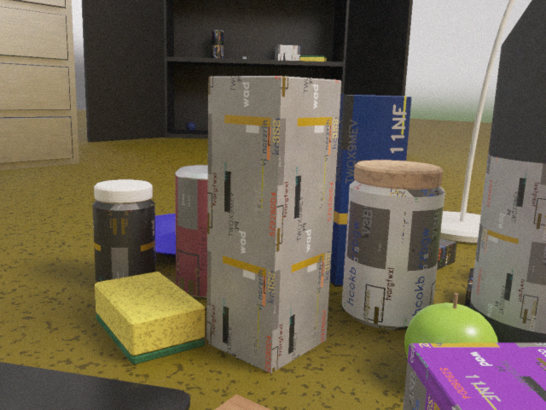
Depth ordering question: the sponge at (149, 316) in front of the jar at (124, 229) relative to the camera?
Yes.

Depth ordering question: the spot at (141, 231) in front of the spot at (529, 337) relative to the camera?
No.

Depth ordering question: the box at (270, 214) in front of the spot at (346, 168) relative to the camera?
Yes.

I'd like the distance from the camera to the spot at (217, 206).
0.376 m.

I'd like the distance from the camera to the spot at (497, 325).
0.374 m.

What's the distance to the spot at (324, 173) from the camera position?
0.378 m.

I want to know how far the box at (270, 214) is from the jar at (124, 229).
0.202 m.

